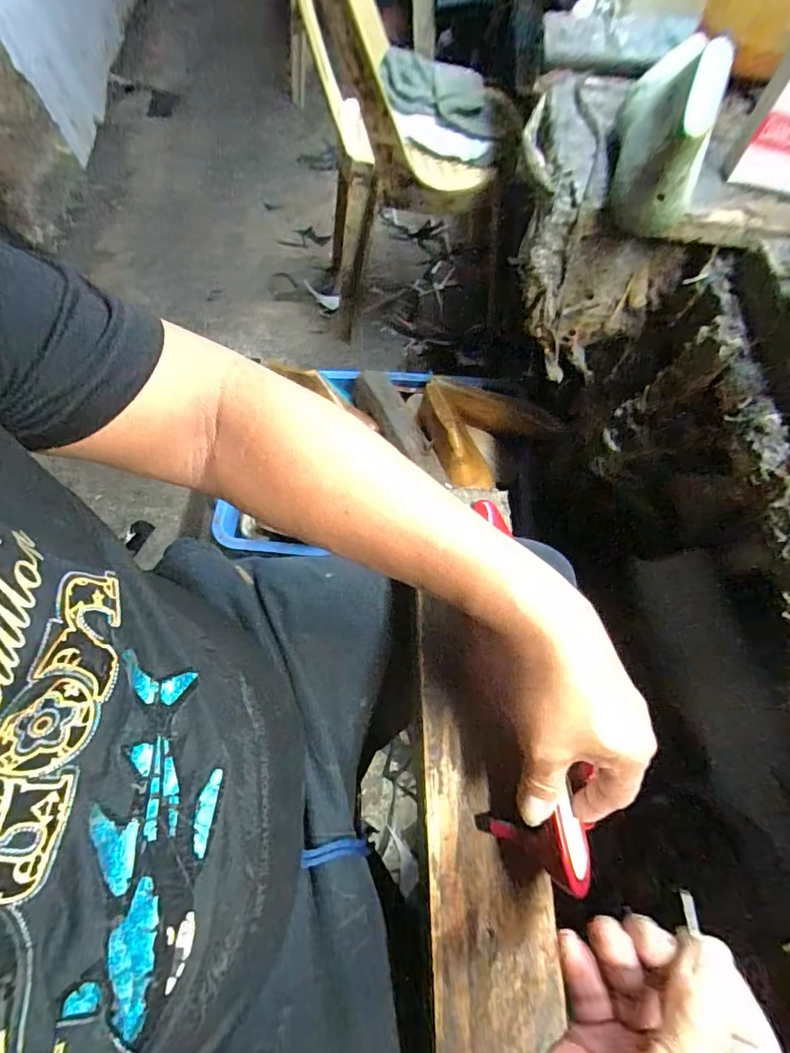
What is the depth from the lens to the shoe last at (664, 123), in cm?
39.9
